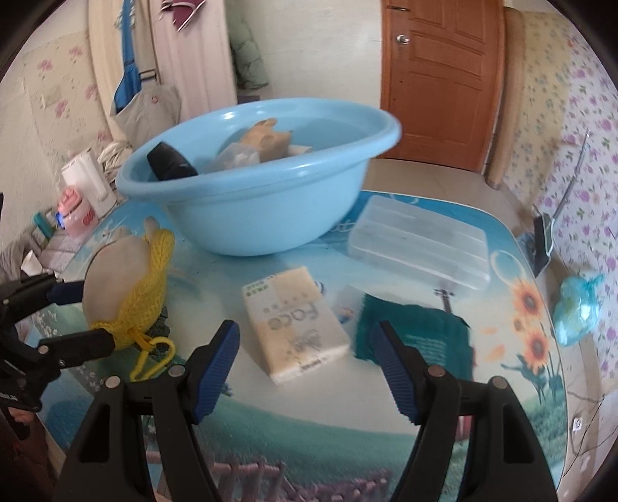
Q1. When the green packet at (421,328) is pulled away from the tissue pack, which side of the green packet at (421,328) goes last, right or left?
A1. left

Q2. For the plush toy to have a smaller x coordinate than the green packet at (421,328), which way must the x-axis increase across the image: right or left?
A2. right

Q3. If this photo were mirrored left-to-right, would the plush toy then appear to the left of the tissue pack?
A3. no

